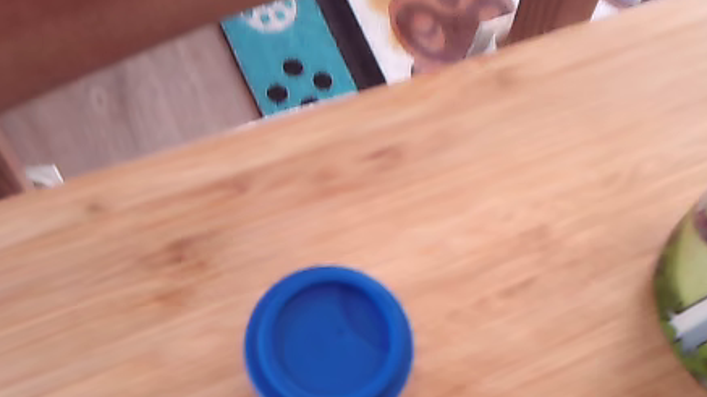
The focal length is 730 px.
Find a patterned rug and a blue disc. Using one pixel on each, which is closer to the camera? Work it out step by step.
Patterned rug: at (468, 4), depth ≈ 113.3 cm
Blue disc: at (329, 345), depth ≈ 16.0 cm
Depths: 16.0 < 113.3
Answer: blue disc
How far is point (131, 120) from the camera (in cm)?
96.4
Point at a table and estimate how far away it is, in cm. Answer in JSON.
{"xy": [518, 217], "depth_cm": 22.5}
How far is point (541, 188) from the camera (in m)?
0.23
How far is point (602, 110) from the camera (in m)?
0.24
